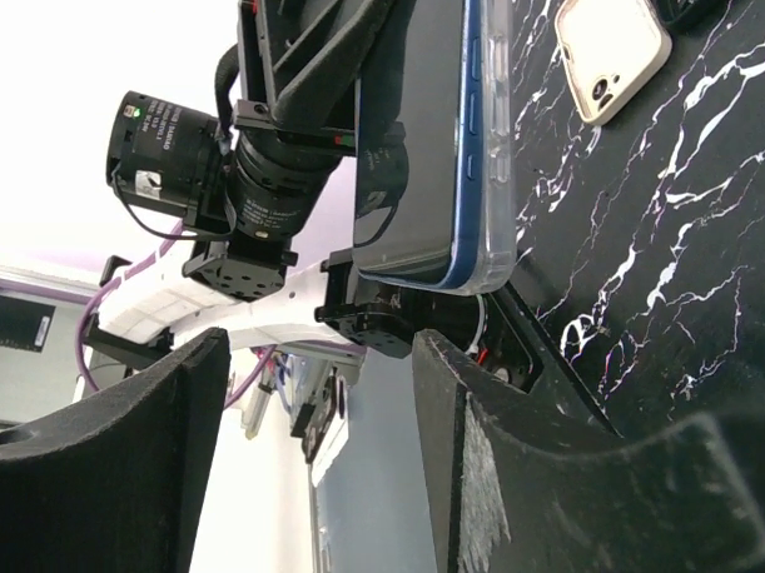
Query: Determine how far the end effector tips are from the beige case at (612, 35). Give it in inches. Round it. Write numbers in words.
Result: fifteen inches
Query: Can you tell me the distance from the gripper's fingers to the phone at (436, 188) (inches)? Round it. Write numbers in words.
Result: two inches
